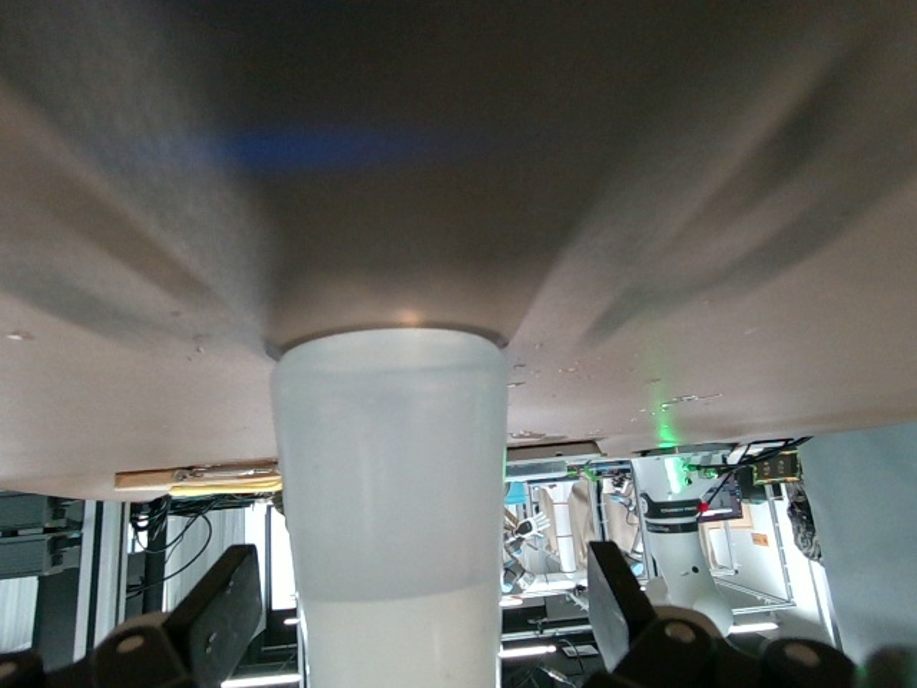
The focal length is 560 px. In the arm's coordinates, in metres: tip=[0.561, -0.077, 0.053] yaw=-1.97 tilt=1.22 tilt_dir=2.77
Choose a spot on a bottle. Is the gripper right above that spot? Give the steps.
Bottle: pixel (391, 473)
Spot straight below the gripper: (415, 357)
Error right in the image ≈ -0.005 m
Error up in the image ≈ 0.034 m (measured parallel to the ground, though from here the point appears below the landing spot)
Image right, in the arm's axes = (cos(yaw), sin(yaw)) = (cos(-1.97), sin(-1.97)) = (-0.389, -0.921)
Image up, in the arm's axes = (-sin(yaw), cos(yaw)) = (0.921, -0.389)
Move = error right × image right + error up × image up = -0.005 × (-0.389, -0.921) + 0.034 × (0.921, -0.389) = (0.033, -0.009) m
Goal = tip + move = (0.561, -0.077) + (0.033, -0.009) = (0.594, -0.086) m
Distance to move = √(0.033² + (-0.009)²) = 0.034 m
Lined up (within 0.02 m)? 0.034 ≥ 0.02, so no
